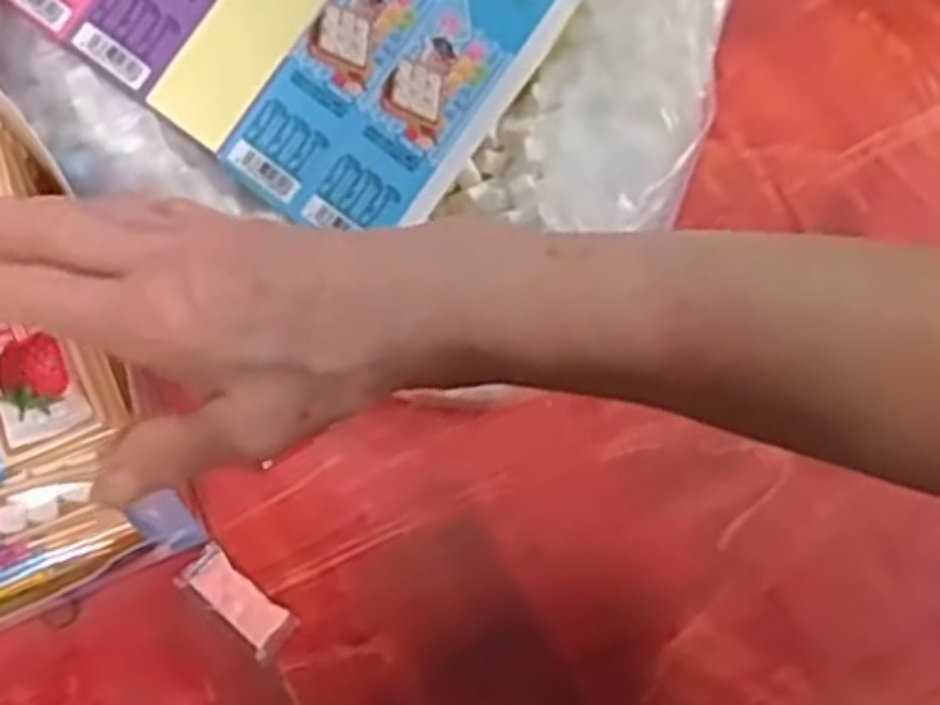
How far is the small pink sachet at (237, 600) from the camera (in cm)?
47.8
